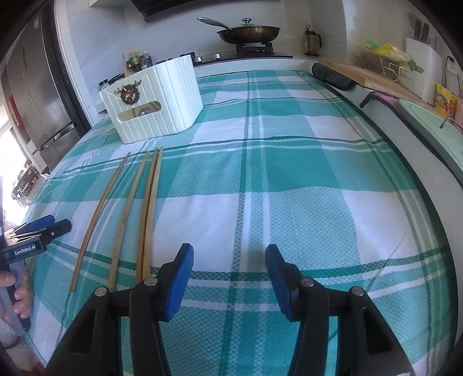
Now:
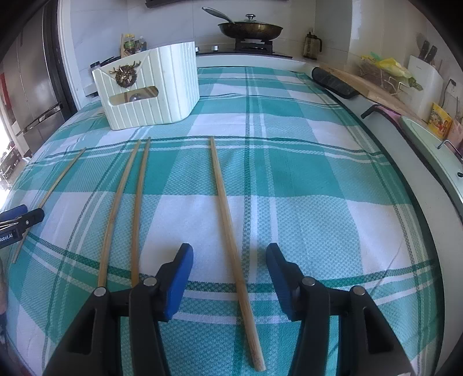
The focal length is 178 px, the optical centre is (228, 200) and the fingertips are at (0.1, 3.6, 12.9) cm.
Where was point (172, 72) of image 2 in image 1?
[171, 86]
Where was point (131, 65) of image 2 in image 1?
[133, 84]
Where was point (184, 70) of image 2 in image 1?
[182, 83]
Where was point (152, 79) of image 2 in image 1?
[153, 95]
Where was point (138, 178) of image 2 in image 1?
[146, 184]
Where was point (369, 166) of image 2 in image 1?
[369, 155]
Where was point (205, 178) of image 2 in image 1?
[204, 180]
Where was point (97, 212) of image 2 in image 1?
[111, 216]
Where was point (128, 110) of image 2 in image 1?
[136, 125]
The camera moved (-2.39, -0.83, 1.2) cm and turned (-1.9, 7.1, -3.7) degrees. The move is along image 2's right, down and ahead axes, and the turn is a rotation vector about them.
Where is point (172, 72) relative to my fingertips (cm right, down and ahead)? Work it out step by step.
Match in image 1: (171, 86)
Lens distortion: too large to triangulate
Depth by eye ≈ 18.8 cm
Right of the camera ≈ -7.6 cm
Down from the camera ≈ -17.4 cm
Offset = (right, down, depth) - fingertips = (-7.6, -17.4, 18.8) - (0.1, 3.6, 12.9) = (-7.7, -21.0, 5.9) cm
Between the fingers? no
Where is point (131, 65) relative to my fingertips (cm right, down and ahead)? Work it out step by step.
Match in image 1: (133, 84)
Lens distortion: too large to triangulate
Depth by eye ≈ 16.6 cm
Right of the camera ≈ -13.4 cm
Down from the camera ≈ -18.7 cm
Offset = (right, down, depth) - fingertips = (-13.4, -18.7, 16.6) - (0.1, 3.6, 12.9) = (-13.5, -22.3, 3.7) cm
Between the fingers? no
